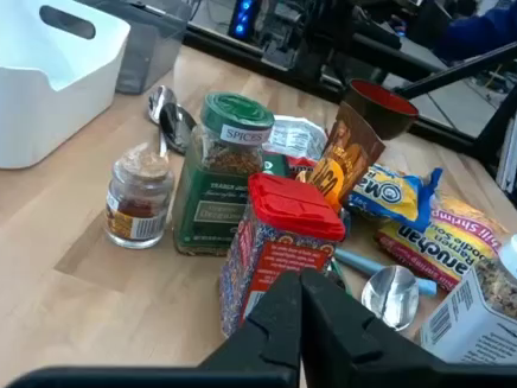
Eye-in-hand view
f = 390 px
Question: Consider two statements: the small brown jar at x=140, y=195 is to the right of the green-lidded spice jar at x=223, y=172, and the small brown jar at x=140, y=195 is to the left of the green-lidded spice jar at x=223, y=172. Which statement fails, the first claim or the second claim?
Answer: The first claim.

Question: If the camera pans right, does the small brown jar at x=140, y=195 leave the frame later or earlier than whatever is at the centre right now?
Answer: Earlier.

